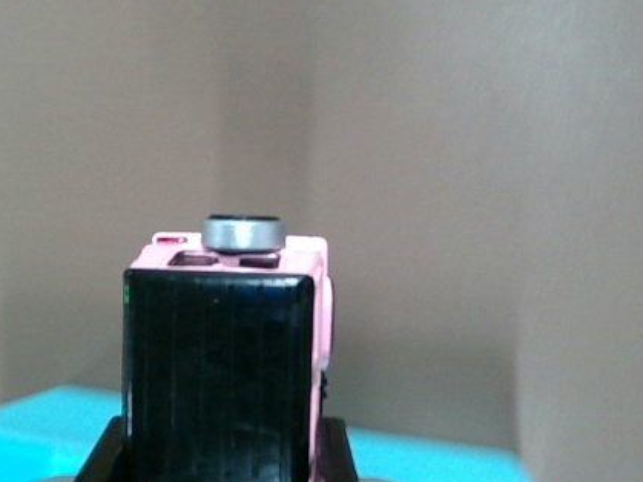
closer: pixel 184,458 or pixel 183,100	Pixel 184,458
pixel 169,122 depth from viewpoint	357 mm
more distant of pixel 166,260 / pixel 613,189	Pixel 613,189
